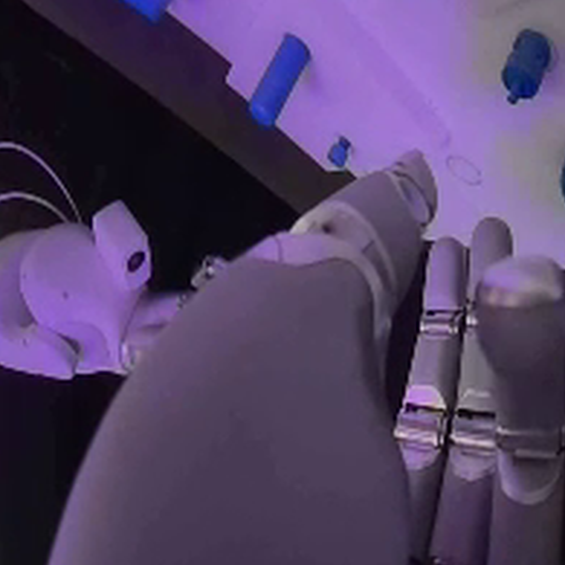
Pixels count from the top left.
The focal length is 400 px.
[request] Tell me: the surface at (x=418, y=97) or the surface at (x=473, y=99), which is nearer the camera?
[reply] The surface at (x=473, y=99), I think.
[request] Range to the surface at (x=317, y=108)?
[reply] 9.7 in, roughly.
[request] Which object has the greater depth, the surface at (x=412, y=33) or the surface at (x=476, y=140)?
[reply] The surface at (x=476, y=140) is further.
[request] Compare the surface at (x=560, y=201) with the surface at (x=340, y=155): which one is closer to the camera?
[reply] The surface at (x=560, y=201) is closest.
